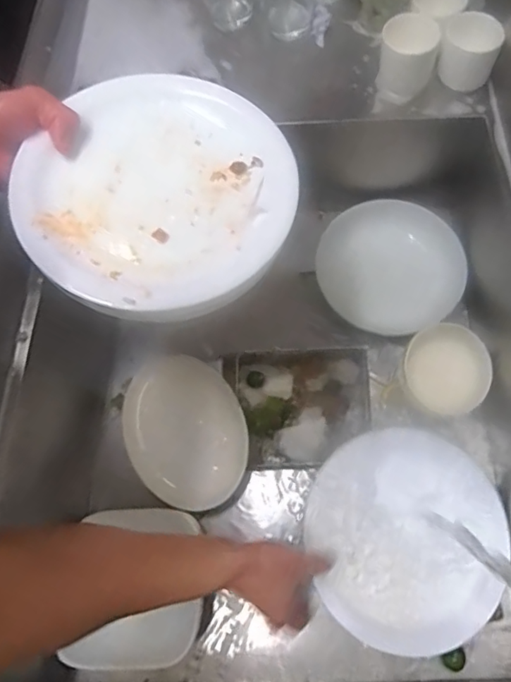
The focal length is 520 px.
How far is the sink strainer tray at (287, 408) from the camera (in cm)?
71.1
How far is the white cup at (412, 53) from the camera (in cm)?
61.4
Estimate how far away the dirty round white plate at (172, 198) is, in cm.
44.4
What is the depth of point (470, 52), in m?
0.586
